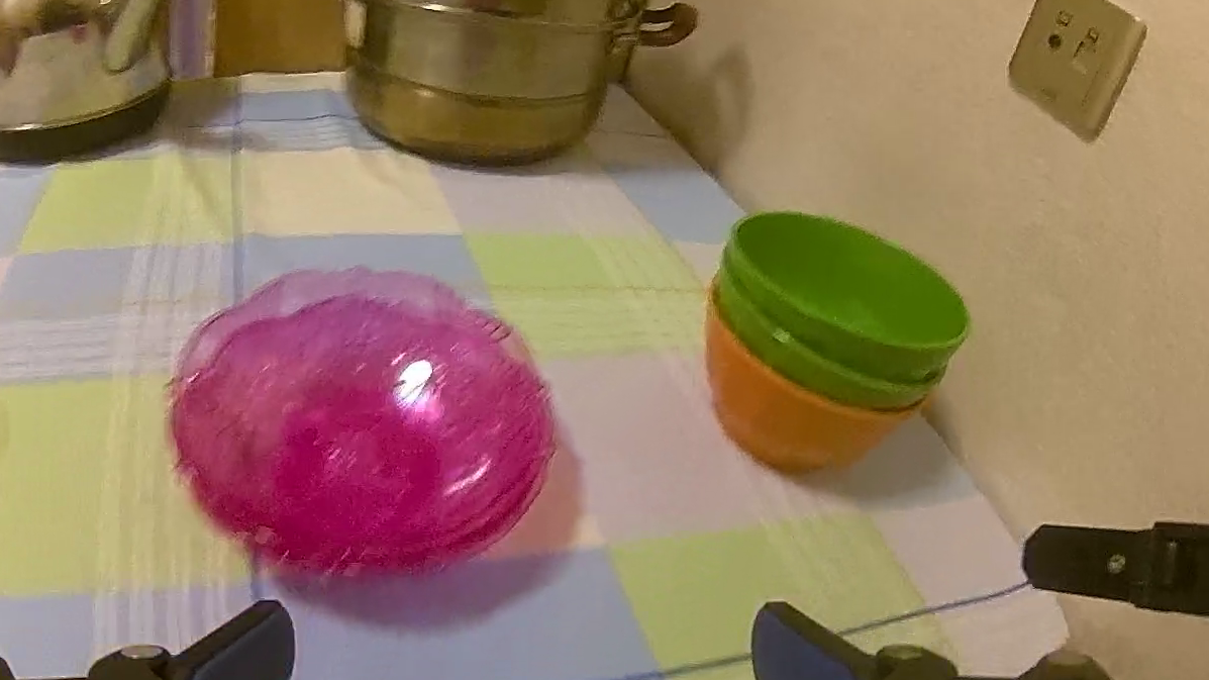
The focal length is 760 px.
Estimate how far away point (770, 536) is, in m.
0.400
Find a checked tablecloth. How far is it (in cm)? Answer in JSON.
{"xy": [37, 352], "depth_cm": 39.5}
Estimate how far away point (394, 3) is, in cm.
53.6
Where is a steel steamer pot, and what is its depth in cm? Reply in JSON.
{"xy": [494, 9], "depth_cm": 52.8}
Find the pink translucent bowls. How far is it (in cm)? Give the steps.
Pixel: (363, 422)
Endpoints: (169, 422), (556, 422)
Size in the image = 556 − 169 = 387 px
Physical size ≈ 18.4 cm
Depth = focal length × physical size / size in the image = 760 × 18.4 / 387 = 36.1 cm
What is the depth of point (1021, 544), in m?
0.428
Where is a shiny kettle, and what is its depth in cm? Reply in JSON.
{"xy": [65, 51], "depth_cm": 48.9}
